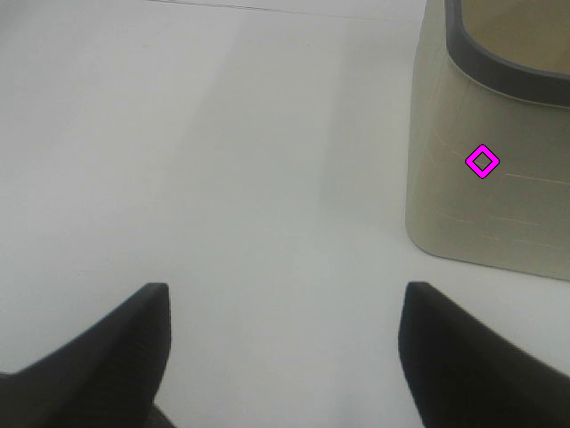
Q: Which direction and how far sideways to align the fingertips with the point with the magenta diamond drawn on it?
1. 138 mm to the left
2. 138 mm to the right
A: 2. 138 mm to the right
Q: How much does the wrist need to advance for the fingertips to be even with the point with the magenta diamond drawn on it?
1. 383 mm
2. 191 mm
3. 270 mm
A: 2. 191 mm
